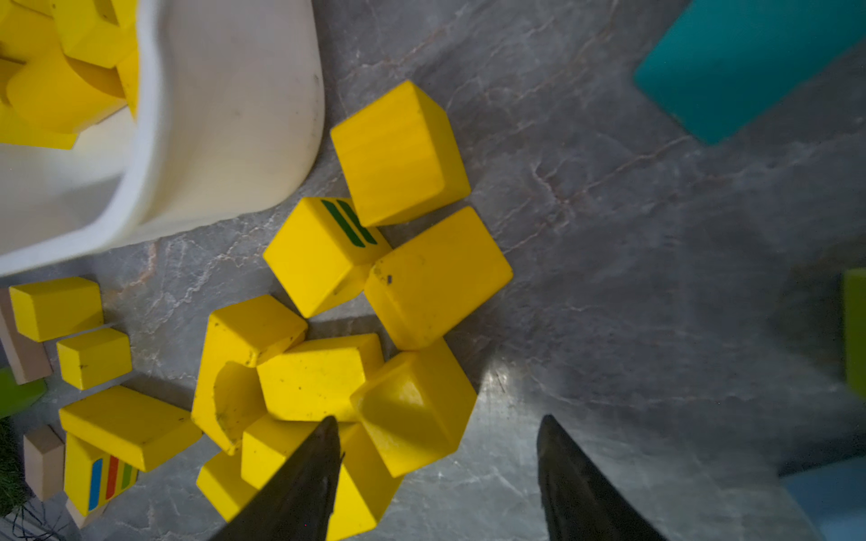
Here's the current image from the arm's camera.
end-effector offset to the green-striped cube ... left: 1.5 inches, up: 1.8 inches, forward: 1.1 inches
